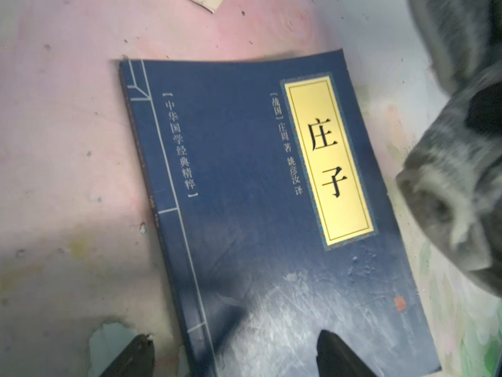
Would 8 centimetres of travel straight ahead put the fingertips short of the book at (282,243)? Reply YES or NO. NO
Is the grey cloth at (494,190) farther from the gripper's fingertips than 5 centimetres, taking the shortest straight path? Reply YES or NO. YES
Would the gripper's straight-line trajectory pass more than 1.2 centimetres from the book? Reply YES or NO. YES
